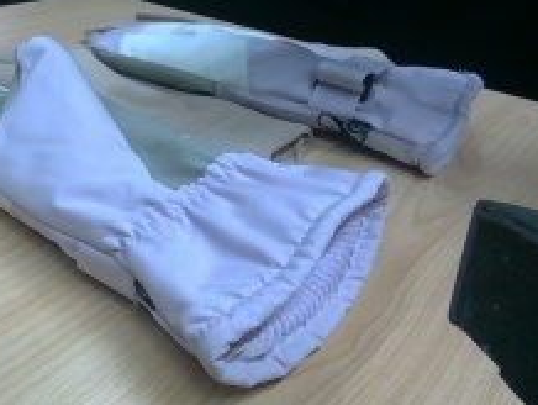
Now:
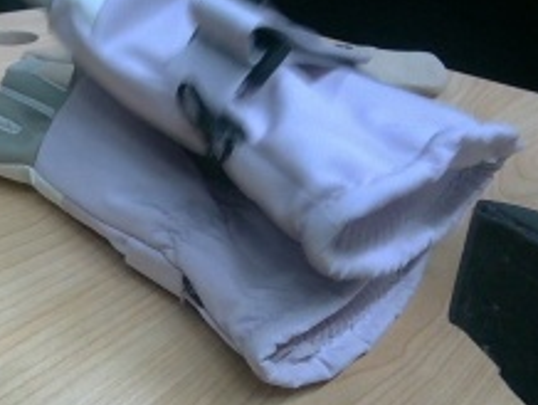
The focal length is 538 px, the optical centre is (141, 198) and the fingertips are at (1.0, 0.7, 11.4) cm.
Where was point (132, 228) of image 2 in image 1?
[81, 233]
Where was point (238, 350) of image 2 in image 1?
[191, 351]
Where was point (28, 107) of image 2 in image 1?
out of view
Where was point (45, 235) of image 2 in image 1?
out of view
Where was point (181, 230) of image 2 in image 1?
[131, 233]
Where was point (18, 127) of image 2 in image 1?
out of view
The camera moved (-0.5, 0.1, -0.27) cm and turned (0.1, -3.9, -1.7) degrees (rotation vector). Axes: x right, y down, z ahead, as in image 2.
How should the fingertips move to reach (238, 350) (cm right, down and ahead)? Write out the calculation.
In image 1: (191, 351)
Lens distortion: small, but the point shifts too little to triangulate reliably
Depth by eye ≈ 16.1 cm
Right of the camera = (x − centre x) × depth / focal length = (238 − 141) × 16.1 / 538 = 2.9 cm
Down from the camera = (y − centre y) × depth / focal length = (350 − 198) × 16.1 / 538 = 4.5 cm
From the fingertips = (right, down, depth) − fingertips = (2.9, 4.5, 16.1) − (1.0, 0.7, 11.4) = (1.9, 3.8, 4.7) cm
Between the fingers? no
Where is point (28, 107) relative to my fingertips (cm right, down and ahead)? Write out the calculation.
In image 1: out of view, so can't triangulate
Depth by eye ≈ 27.8 cm
Right of the camera = (x − centre x) × depth / focal length = (28 − 141) × 27.8 / 538 = -5.8 cm
Down from the camera = (y − centre y) × depth / focal length = (107 − 198) × 27.8 / 538 = -4.7 cm
From the fingertips = (right, down, depth) − fingertips = (-5.8, -4.7, 27.8) − (1.0, 0.7, 11.4) = (-6.8, -5.4, 16.4) cm
Between the fingers? no
